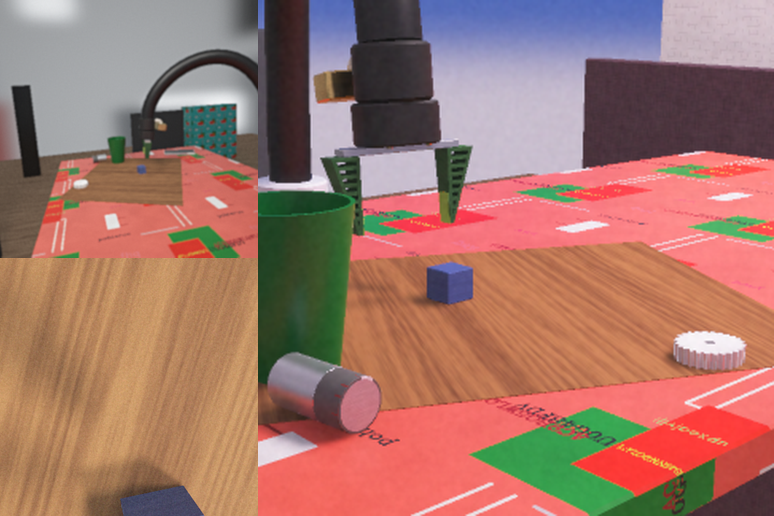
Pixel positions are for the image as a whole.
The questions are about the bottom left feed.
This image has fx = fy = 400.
How much distance separates the camera from pixel (13, 480)? Answer in centimetres. Just the number.
Answer:
15.7
For this image, determine the depth of pixel (0, 409). Answer in centimetres. Just the number.
Answer:
15.1
Estimate depth: pixel (250, 263). Answer in centimetres. Just the number.
Answer:
15.7
Find the distance between pixel (13, 480) and pixel (250, 263). Answer in centimetres. Just the number.
Answer:
12.4
what is distance between pixel (0, 409) and pixel (50, 265)
Answer in centimetres. Just the number.
Answer:
5.8
